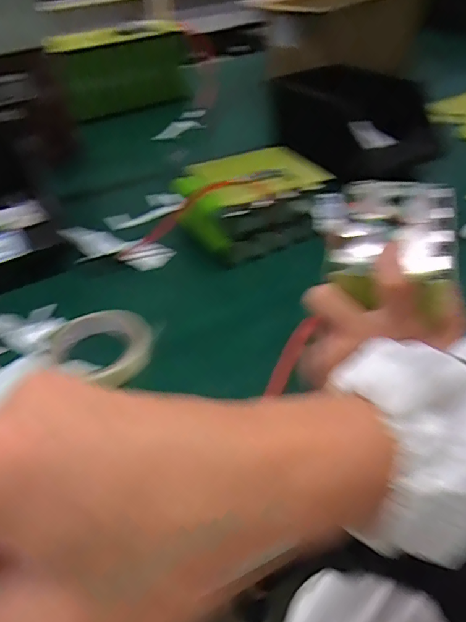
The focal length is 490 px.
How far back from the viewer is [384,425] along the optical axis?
0.159 m

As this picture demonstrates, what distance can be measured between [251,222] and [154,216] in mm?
169

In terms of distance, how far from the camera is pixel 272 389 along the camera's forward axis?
357 millimetres

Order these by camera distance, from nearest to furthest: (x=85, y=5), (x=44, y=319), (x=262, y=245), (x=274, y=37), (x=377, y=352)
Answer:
(x=377, y=352) < (x=44, y=319) < (x=262, y=245) < (x=274, y=37) < (x=85, y=5)

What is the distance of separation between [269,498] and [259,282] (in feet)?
1.320

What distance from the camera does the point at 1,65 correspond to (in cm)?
71.4

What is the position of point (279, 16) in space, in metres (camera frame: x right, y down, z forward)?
(0.102, -0.645, 1.067)

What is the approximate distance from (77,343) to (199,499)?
37.7 centimetres

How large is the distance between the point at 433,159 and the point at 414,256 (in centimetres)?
46.5

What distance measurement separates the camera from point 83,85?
93.6 cm

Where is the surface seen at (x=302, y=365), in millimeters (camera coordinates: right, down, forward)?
(49, 39, 345)

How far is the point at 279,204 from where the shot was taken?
0.560 metres

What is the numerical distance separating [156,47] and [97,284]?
0.592 m

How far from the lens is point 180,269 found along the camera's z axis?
0.587 meters

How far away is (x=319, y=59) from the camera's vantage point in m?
1.075

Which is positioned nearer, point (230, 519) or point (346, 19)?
point (230, 519)

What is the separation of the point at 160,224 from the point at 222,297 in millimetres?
166

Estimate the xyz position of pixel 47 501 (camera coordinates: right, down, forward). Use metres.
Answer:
(-0.046, 0.047, 0.121)

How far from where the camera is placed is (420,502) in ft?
0.487

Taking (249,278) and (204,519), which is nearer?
(204,519)

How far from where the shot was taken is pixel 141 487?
12.8 cm

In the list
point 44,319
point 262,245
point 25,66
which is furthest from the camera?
point 25,66

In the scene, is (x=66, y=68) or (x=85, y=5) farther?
(x=85, y=5)
